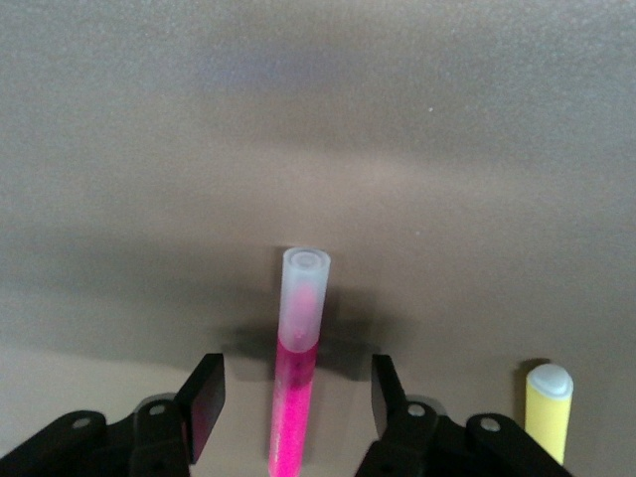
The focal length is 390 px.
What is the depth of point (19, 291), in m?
0.142
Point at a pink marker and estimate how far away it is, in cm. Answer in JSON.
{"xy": [295, 382], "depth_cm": 14.4}
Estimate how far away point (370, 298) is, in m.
0.134
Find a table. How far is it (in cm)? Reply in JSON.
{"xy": [318, 130], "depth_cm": 10.5}
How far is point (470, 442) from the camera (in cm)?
10.3
